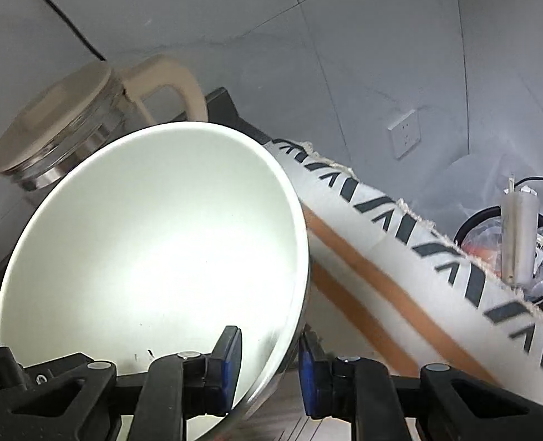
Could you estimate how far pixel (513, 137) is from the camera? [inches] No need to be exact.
About 32in
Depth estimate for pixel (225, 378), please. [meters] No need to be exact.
About 0.10m
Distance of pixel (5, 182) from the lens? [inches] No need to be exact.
About 17in
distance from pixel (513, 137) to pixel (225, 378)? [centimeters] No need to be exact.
About 94cm
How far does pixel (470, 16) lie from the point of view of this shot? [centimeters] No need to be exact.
About 70cm
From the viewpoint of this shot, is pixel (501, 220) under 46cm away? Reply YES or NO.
NO
